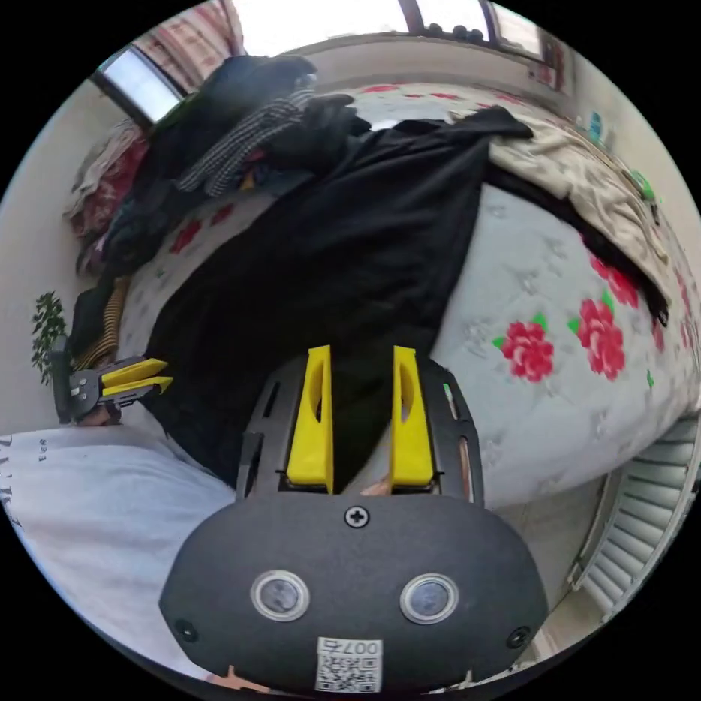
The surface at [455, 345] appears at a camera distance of 27 centimetres.
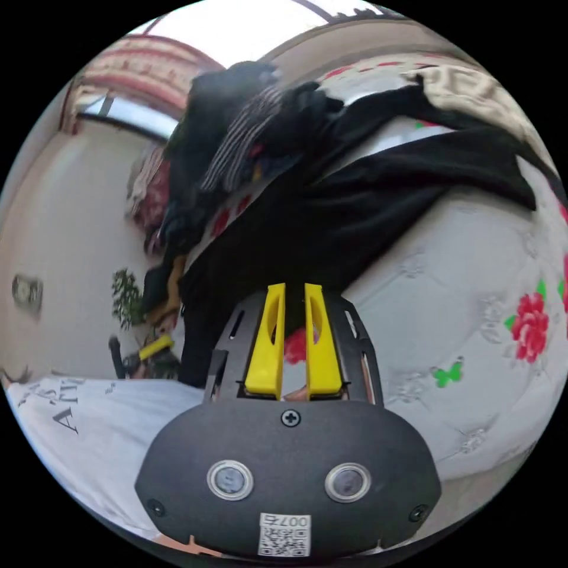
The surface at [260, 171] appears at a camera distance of 44 centimetres.
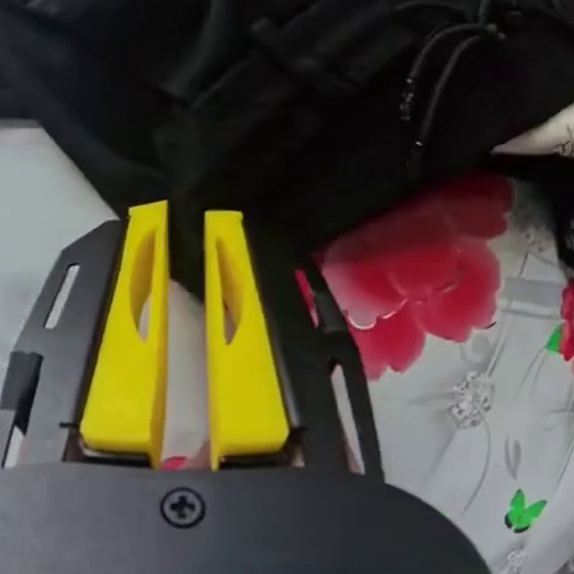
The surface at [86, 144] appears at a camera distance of 20 centimetres.
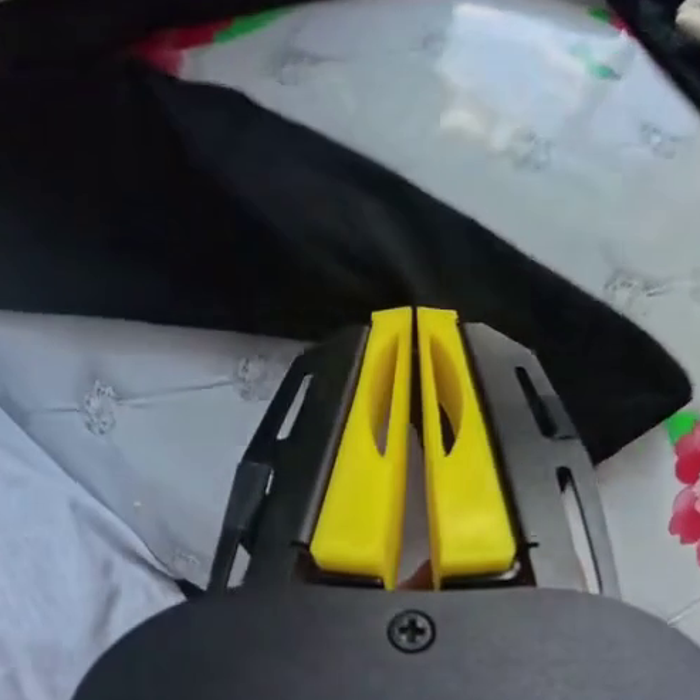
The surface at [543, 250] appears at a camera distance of 27 centimetres.
